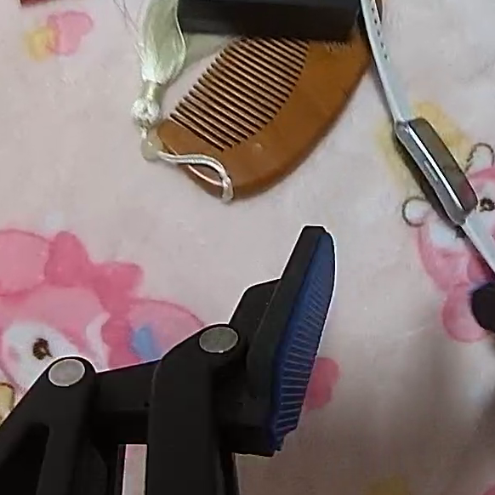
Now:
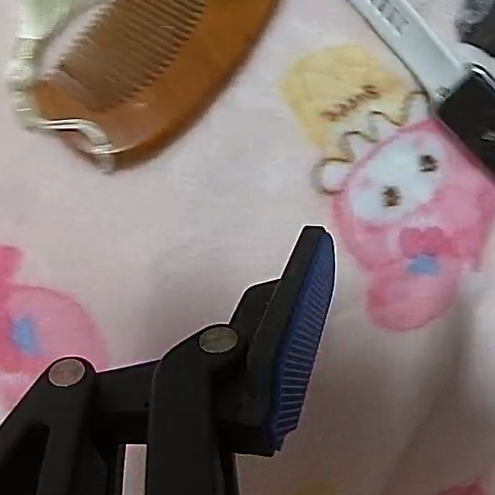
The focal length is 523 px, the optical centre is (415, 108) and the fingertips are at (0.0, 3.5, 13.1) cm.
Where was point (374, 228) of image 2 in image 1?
[448, 256]
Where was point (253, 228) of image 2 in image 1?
[350, 255]
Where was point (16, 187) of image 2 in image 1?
[139, 211]
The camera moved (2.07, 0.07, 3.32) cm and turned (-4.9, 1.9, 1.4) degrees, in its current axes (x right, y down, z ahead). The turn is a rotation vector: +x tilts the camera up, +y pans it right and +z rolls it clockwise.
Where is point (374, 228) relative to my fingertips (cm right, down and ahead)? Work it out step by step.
Match in image 1: (448, 256)
Lens distortion: small
Without the rotation = (448, 256) rotated by (4.9, -1.9, -1.4) degrees = (433, 208)
Shift in x = 433 - 374 = 59 px
Pixels from centre = 433 - 415 = 18 px
Depth = (focal length * move right - pixels from centre * move ahead) / shift = (523 * 2.07 - 18 * 3.32) / 59 = (1082.61 - 59.76) / 59 = 1022.85 / 59 = 17.3 cm
Right of the camera = (x - centre x) * depth / focal length = (374 - 415) * 17.3 / 523 = -1.4 cm
Down from the camera = (y - centre y) * depth / focal length = (228 - 108) * 17.3 / 523 = 4.0 cm
From the fingertips = (right, down, depth) - fingertips = (-1.4, 4.0, 17.3) - (0.0, 3.5, 13.1) = (-1.4, 0.5, 4.2) cm
If I closed now, would that point be between the fingertips? no
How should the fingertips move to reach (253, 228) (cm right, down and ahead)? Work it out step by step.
Match in image 1: (350, 255)
Lens distortion: too large to triangulate
Estimated depth ≈ 14.8 cm
Right of the camera ≈ -4.8 cm
Down from the camera ≈ 3.6 cm
From the fingertips = (right, down, depth) - fingertips = (-4.8, 3.6, 14.8) - (0.0, 3.5, 13.1) = (-4.8, 0.1, 1.7) cm
If I closed now, would that point be between the fingertips? no
